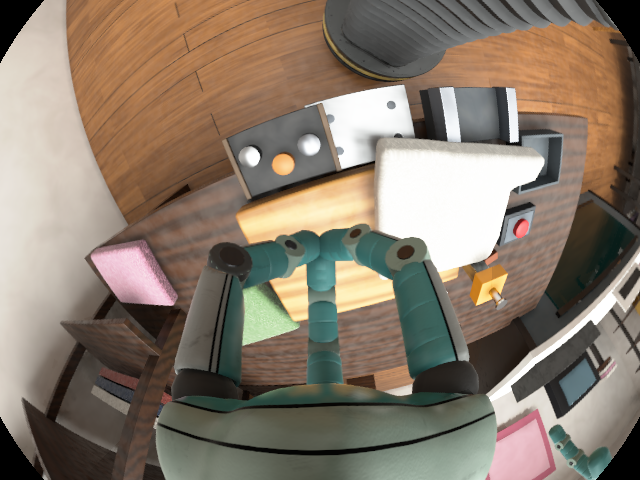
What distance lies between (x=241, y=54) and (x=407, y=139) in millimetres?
1088

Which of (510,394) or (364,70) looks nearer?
(364,70)

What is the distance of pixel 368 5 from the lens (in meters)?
0.32

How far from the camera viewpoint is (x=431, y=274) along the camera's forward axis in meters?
0.07

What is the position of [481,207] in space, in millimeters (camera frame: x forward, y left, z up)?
(309, -281, 56)

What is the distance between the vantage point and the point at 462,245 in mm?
346

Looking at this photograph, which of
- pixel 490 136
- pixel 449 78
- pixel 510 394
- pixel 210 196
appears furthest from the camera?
pixel 510 394

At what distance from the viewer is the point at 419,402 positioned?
3.3 cm

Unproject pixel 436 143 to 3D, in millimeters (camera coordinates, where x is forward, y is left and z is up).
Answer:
(259, -163, 135)

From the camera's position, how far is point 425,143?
0.850 ft

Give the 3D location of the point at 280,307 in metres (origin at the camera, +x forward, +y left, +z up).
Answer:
(0.544, 0.102, -0.174)

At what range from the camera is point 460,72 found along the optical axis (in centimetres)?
81.0

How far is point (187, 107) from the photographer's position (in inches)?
35.96

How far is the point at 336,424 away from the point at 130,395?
3.367ft

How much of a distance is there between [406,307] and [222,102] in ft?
4.14

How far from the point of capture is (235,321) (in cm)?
6.1

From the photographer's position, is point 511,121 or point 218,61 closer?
point 511,121

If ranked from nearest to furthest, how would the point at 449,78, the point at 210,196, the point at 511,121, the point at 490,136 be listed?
the point at 511,121
the point at 490,136
the point at 210,196
the point at 449,78

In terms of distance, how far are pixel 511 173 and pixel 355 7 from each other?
0.60m

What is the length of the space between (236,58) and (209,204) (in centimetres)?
94.7

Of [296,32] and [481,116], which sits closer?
[481,116]

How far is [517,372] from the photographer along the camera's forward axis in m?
0.62

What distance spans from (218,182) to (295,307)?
0.32 meters
